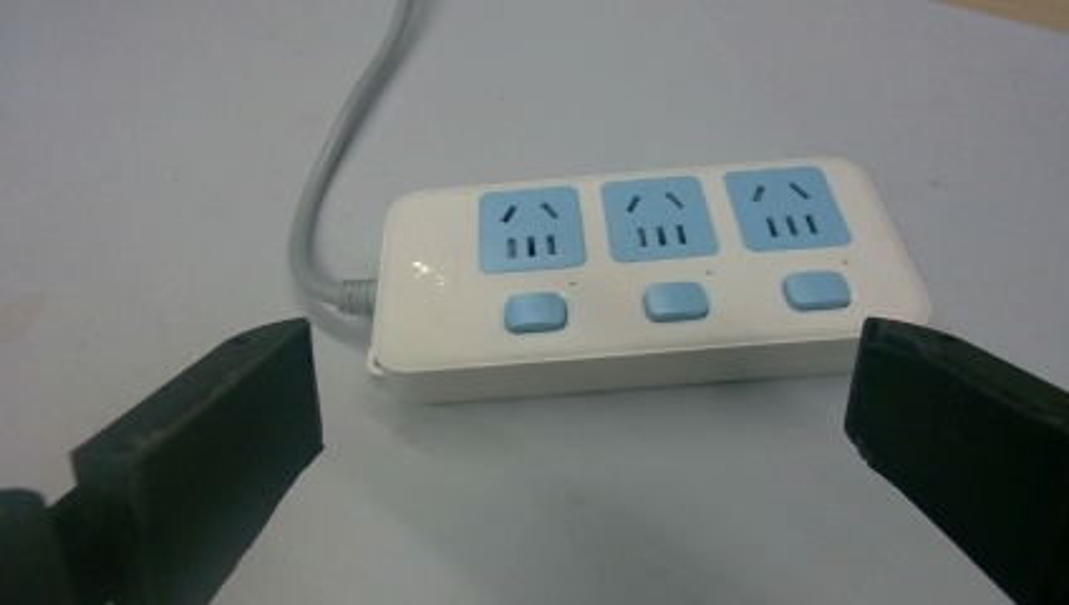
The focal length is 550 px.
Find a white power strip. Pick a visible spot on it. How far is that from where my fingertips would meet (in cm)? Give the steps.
Where the fingertips would meet: at (576, 334), depth ≈ 11.2 cm
White power strip: at (697, 273), depth ≈ 16.8 cm
Forward = object depth - fingertip depth = 16.8 - 11.2 = 5.6 cm
Right of the fingertips ≈ 4.1 cm
Down from the fingertips ≈ -1.5 cm
Distance = √(forward² + right² + down²) = √(5.6² + 4.1² + (-1.5)²) = 7.1 cm
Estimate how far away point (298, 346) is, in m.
0.083
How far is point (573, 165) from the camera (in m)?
0.237
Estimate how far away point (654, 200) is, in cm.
18.4
